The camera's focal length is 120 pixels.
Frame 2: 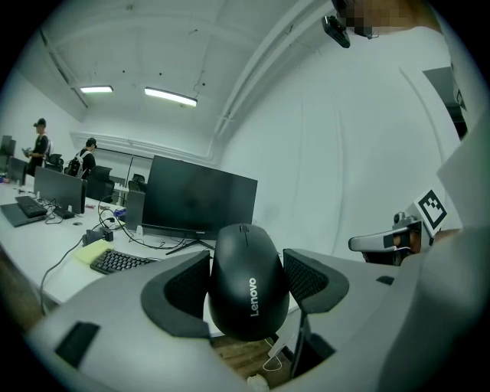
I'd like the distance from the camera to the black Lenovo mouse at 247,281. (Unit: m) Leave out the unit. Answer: 0.07
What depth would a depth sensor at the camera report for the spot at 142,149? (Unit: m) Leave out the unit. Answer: 2.46
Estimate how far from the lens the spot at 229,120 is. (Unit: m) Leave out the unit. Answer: 2.45
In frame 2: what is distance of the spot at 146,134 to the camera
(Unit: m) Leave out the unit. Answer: 2.40
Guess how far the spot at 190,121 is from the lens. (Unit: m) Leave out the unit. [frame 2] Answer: 2.86
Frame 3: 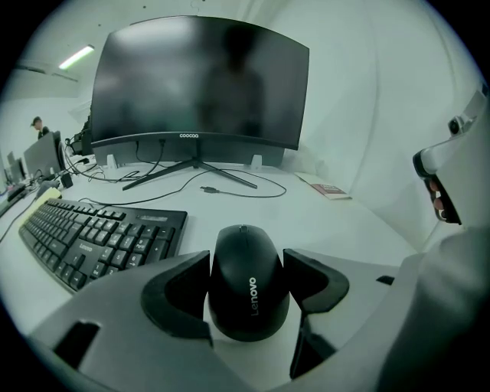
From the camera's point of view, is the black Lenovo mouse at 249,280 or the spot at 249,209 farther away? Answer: spot at 249,209
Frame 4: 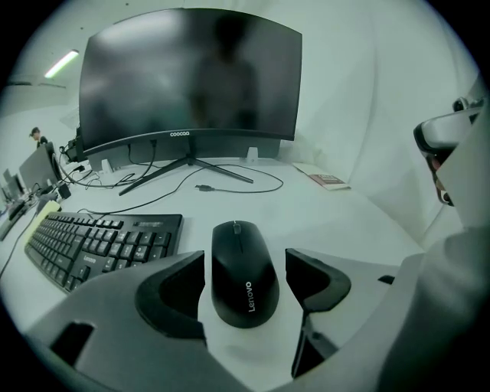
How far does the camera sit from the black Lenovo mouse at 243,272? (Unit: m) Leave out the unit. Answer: 0.08
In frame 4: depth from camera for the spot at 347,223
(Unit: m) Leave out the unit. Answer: 0.19
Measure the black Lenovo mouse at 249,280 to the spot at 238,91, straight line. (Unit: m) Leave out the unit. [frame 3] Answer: 0.34
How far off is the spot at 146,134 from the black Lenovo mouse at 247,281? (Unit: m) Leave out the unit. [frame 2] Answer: 4.06
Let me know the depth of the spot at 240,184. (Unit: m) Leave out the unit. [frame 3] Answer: 0.30
